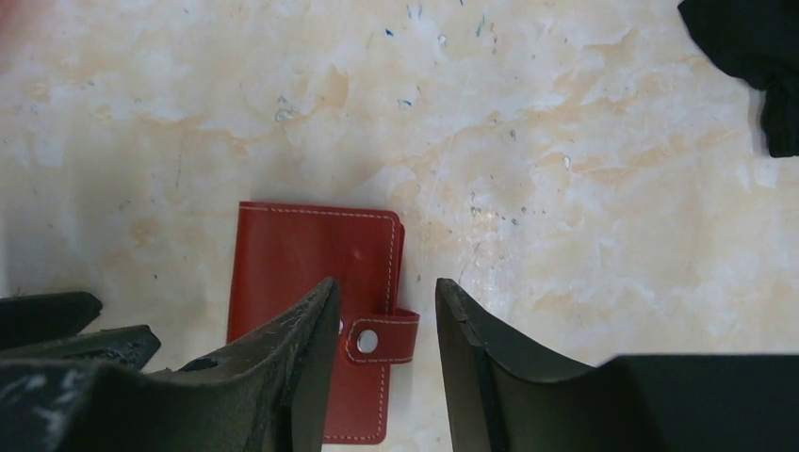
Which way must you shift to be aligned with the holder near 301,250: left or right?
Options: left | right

left

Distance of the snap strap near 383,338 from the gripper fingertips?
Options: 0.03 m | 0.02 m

0.03 m

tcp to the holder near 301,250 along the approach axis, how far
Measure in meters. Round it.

0.03 m.

